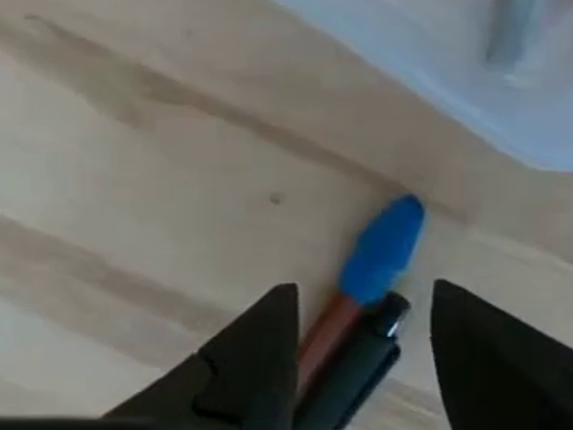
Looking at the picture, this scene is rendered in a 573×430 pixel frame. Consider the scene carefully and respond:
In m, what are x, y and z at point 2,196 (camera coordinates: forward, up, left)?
(0.131, 0.004, 0.065)

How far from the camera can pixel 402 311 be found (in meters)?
0.132

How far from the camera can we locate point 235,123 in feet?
0.397

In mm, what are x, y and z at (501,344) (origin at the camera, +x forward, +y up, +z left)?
(76, -18, -30)

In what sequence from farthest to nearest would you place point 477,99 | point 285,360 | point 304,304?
point 304,304, point 477,99, point 285,360

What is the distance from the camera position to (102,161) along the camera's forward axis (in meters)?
0.126

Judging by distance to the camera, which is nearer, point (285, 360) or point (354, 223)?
point (285, 360)

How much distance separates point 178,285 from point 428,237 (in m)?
0.061

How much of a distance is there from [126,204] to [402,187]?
63 millimetres

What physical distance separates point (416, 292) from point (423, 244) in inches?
0.50

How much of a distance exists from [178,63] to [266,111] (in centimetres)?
2.1

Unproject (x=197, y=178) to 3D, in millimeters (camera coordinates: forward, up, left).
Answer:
(126, 8, 20)

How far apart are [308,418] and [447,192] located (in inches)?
2.55

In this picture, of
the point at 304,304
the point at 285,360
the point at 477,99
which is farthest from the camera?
the point at 304,304

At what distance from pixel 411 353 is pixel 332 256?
33 millimetres

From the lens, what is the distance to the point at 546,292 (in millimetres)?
131

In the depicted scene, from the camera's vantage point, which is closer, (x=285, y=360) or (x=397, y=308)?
(x=285, y=360)

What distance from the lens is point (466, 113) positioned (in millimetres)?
116

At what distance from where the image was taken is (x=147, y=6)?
113mm

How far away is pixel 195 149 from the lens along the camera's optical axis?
0.124 meters

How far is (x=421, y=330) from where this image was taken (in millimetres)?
137

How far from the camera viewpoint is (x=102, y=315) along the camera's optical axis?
141 millimetres
